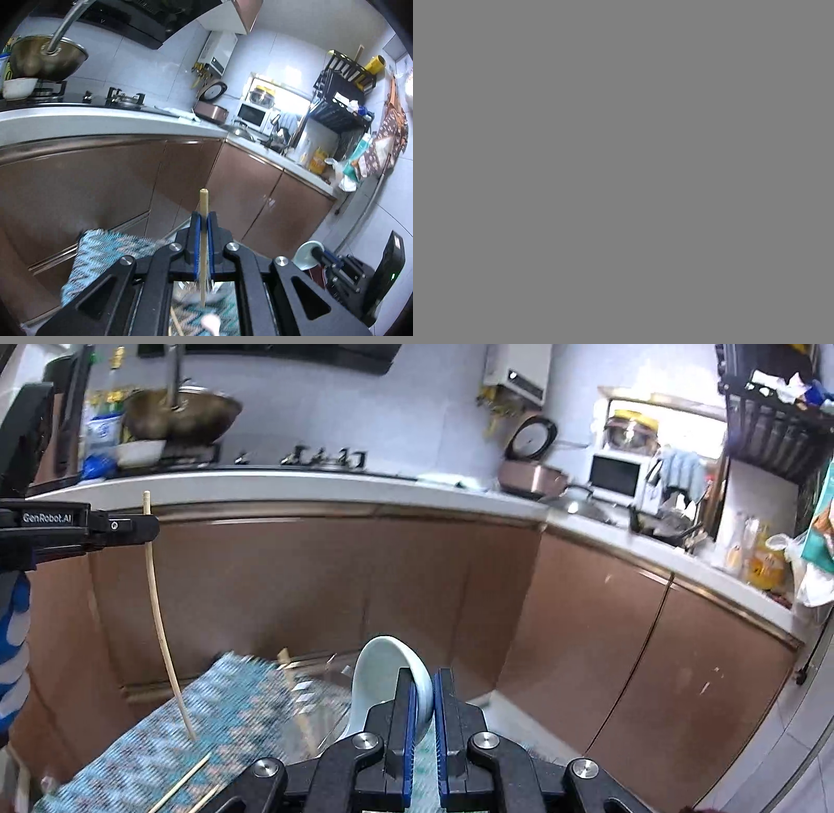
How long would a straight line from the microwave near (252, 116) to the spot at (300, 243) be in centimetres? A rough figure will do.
121 cm
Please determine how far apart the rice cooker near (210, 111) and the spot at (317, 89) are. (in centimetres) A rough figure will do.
105 cm
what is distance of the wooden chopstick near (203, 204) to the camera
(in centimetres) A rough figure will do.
12 cm
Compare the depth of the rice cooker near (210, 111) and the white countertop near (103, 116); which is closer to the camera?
the white countertop
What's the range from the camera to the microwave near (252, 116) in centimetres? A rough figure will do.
144 cm
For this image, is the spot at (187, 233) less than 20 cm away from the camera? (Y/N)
Y
